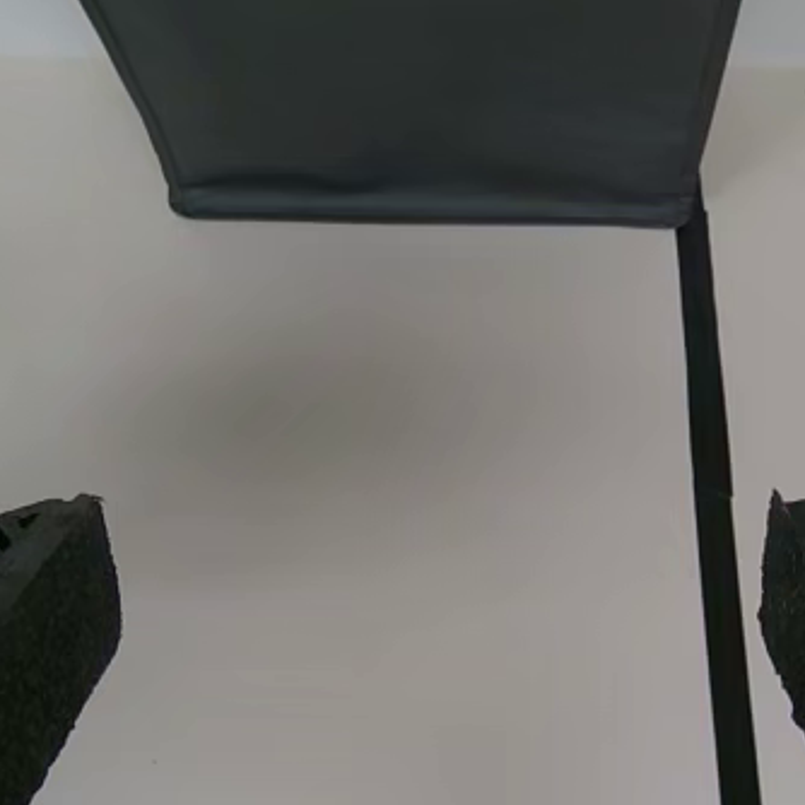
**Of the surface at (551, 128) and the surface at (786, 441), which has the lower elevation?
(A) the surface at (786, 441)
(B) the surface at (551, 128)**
(A)

